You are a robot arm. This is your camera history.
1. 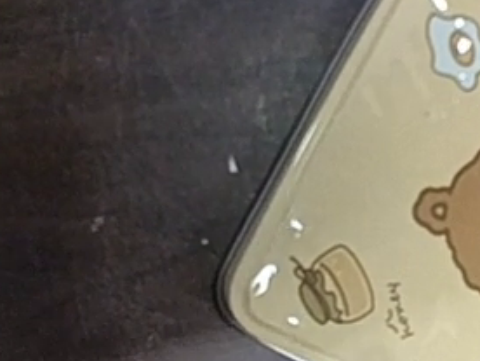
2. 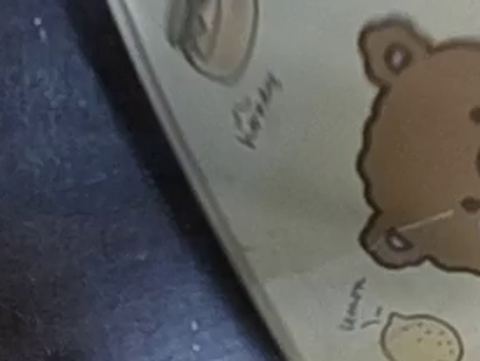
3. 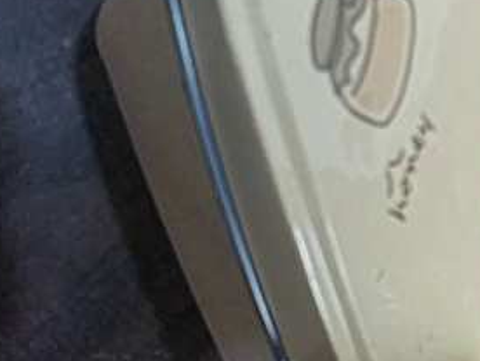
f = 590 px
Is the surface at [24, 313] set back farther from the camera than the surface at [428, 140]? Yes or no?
yes
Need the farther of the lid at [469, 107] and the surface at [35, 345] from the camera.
the surface at [35, 345]
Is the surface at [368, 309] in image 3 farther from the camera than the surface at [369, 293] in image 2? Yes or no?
no
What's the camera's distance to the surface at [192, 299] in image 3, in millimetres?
131 millimetres
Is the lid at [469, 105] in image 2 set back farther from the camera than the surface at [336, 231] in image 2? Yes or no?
no
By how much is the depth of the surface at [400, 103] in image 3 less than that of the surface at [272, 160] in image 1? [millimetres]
80 millimetres
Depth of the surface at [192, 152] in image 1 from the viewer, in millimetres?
156 millimetres
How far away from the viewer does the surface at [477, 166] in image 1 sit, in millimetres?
155 millimetres
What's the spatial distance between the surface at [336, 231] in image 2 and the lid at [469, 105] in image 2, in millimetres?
38 millimetres
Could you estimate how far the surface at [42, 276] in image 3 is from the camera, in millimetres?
117 millimetres
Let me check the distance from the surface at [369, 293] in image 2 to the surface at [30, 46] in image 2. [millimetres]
91 millimetres
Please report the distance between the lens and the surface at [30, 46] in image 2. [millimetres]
123 millimetres
